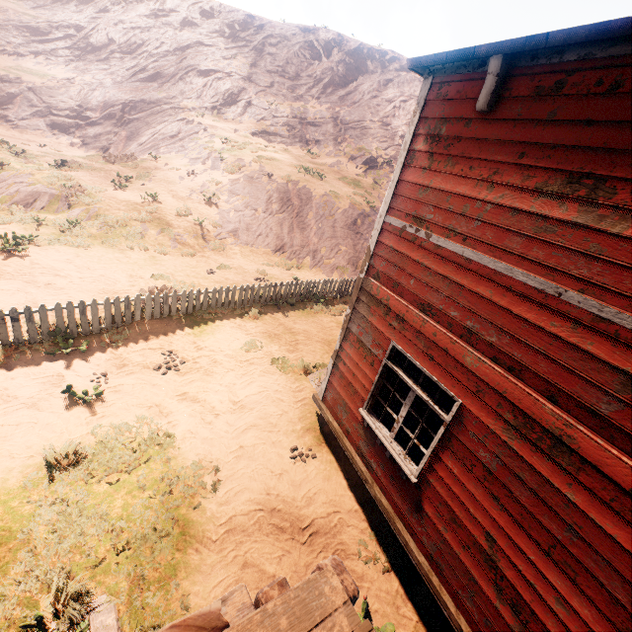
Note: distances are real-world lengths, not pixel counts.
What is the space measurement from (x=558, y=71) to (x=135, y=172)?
2194 cm

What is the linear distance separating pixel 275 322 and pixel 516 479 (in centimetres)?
853

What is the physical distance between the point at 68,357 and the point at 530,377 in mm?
9061

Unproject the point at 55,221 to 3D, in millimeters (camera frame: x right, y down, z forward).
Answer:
(-10923, -3959, 13266)

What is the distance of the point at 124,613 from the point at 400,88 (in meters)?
47.5

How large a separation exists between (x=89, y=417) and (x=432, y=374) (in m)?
6.41

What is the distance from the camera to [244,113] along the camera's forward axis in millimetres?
31797

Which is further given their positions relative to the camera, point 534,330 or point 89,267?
point 89,267

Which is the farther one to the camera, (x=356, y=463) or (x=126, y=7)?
(x=126, y=7)

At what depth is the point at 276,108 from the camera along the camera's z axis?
32531 mm

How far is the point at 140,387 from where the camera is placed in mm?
7164

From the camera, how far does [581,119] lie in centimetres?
296

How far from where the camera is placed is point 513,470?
3.45 m

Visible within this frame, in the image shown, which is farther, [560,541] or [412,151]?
[412,151]

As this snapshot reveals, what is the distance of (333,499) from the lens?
589cm

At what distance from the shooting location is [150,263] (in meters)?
12.7

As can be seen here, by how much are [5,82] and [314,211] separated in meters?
33.9

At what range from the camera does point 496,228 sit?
366 cm

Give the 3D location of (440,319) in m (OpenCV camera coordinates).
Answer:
(1.70, 0.05, 4.30)

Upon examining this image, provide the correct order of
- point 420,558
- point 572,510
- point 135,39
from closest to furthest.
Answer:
1. point 572,510
2. point 420,558
3. point 135,39

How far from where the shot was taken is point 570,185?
119 inches

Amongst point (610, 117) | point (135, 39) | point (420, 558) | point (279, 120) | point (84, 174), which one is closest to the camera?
point (610, 117)

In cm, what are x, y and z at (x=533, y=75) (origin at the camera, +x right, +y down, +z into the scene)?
(230, -254, 333)
